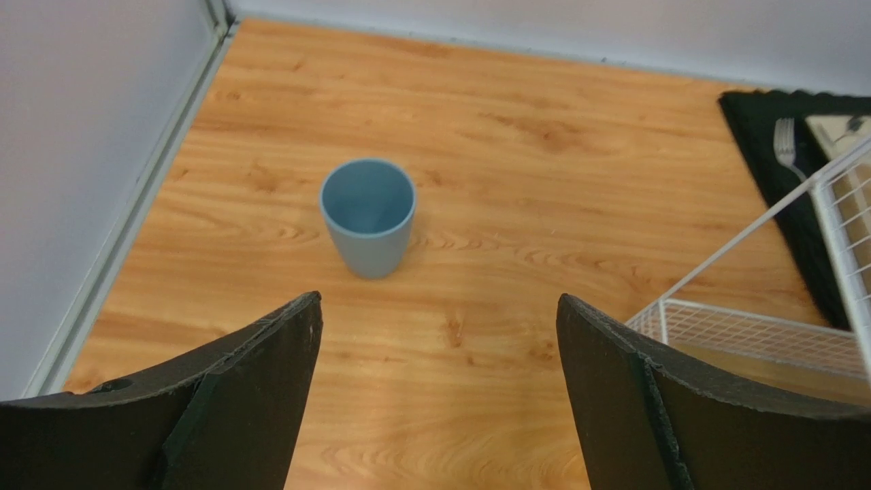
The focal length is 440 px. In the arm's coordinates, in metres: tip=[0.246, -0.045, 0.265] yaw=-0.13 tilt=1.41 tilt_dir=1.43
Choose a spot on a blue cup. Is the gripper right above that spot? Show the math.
Blue cup: pixel (368, 214)
Where the gripper would land: (413, 426)
Error right in the picture ≈ -0.053 m
Error up in the picture ≈ 0.188 m
Picture right, in the arm's axes = (cos(yaw), sin(yaw)) = (cos(-0.13), sin(-0.13)) = (0.992, -0.130)
Picture up, in the arm's axes = (-sin(yaw), cos(yaw)) = (0.130, 0.992)
Move = error right × picture right + error up × picture up = -0.053 × (0.992, -0.130) + 0.188 × (0.130, 0.992) = (-0.028, 0.193) m
Target = tip + move = (0.246, -0.045) + (-0.028, 0.193) = (0.218, 0.148) m
Distance to move = √((-0.028)² + 0.193²) = 0.195 m
Lined up (within 0.02 m)? 0.195 ≥ 0.02, so no
